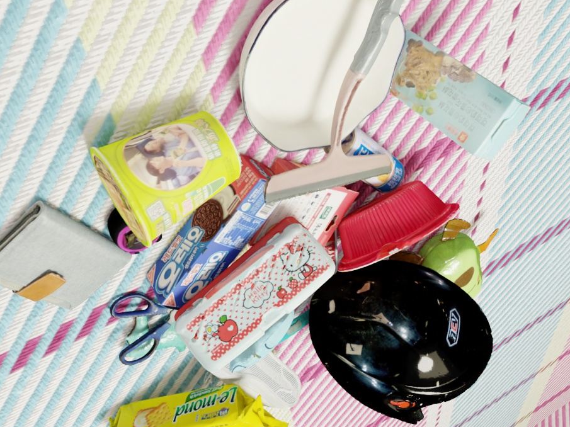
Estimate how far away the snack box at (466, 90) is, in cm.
67.7
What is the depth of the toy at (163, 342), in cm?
79.4
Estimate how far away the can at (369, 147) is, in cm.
76.9
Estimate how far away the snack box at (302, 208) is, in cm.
77.1
